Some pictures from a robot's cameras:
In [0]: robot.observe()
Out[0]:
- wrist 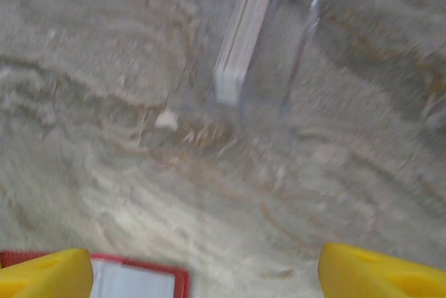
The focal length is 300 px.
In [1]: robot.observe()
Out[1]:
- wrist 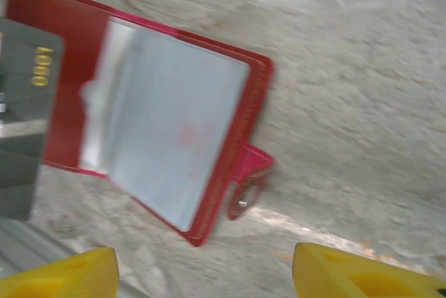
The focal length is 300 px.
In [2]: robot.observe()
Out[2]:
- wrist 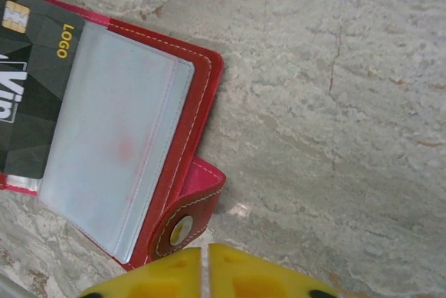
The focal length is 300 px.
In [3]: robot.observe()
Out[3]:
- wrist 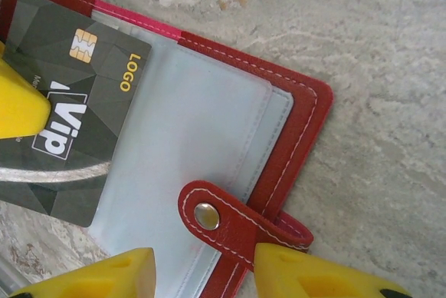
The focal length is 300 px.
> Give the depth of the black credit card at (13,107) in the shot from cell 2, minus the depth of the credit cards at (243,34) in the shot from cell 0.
-88 millimetres
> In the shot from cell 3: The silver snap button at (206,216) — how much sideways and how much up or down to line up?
Right by 1 millimetre and up by 10 millimetres
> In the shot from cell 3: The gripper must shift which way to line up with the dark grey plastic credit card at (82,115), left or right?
Left
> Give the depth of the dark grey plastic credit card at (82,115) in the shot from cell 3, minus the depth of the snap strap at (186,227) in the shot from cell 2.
31 millimetres
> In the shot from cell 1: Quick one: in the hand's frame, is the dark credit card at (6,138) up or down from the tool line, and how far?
Up by 21 millimetres
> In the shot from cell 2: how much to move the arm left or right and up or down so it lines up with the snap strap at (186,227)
Left by 6 millimetres and up by 10 millimetres
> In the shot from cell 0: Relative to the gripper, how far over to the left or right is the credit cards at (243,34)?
Right by 31 millimetres
